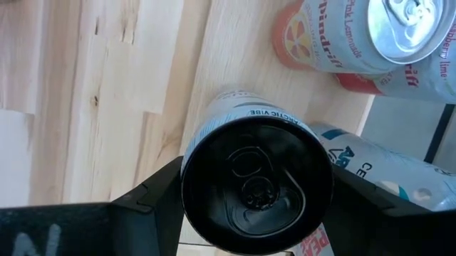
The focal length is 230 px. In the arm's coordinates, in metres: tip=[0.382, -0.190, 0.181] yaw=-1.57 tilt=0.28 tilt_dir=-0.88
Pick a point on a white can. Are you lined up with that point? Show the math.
White can: at (245, 135)
Where the gripper would land: (252, 169)
Error right in the image ≈ -0.009 m
Error up in the image ≈ 0.021 m
Image right, in the arm's axes = (cos(yaw), sin(yaw)) = (cos(-1.57), sin(-1.57)) = (0.001, -1.000)
Image up, in the arm's axes = (-sin(yaw), cos(yaw)) = (1.000, 0.001)
Move = error right × image right + error up × image up = -0.009 × (0.001, -1.000) + 0.021 × (1.000, 0.001) = (0.021, 0.009) m
Target = tip + move = (0.382, -0.190) + (0.021, 0.009) = (0.403, -0.181) m
Length of the move = √(0.021² + 0.009²) = 0.023 m
Lined up (within 0.02 m)? 0.023 ≥ 0.02, so no
